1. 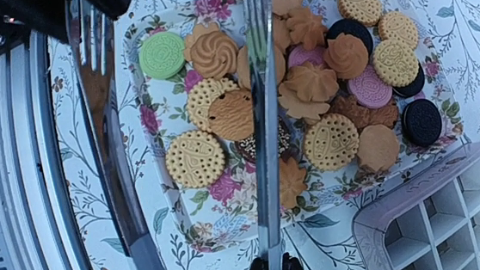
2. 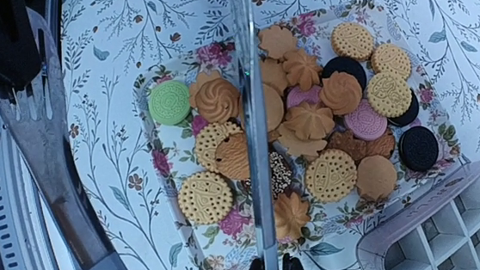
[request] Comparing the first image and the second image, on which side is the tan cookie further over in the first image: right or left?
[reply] Left
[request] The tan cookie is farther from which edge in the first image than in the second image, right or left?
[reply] Right
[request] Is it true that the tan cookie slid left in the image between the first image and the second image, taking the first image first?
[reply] No
